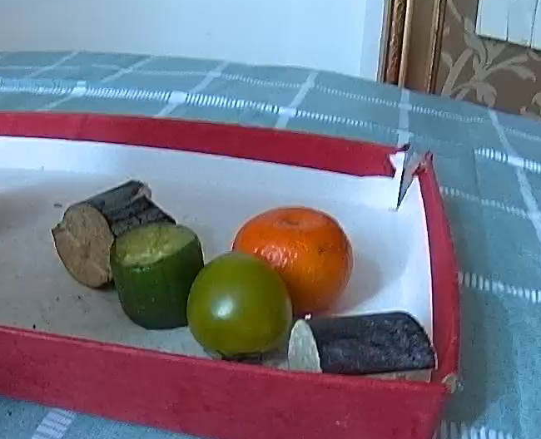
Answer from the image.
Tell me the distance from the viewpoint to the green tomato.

Estimated at 0.192 m.

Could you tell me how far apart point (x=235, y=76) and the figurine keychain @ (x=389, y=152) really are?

I'd need a view that shows the figurine keychain, and this one doesn't.

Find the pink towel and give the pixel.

I can't see the pink towel here.

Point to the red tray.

(x=89, y=376)

